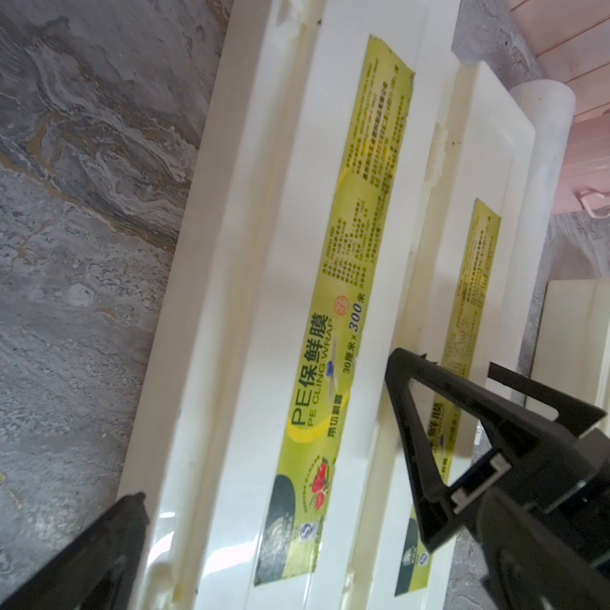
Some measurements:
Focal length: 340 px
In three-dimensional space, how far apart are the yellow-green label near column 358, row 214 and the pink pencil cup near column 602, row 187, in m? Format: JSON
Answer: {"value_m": 0.346}
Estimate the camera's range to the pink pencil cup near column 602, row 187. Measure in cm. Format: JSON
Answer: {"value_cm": 34.3}
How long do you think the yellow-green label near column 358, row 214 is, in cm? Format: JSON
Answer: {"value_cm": 21.1}
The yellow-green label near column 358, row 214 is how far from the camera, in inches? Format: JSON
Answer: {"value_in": 5.7}
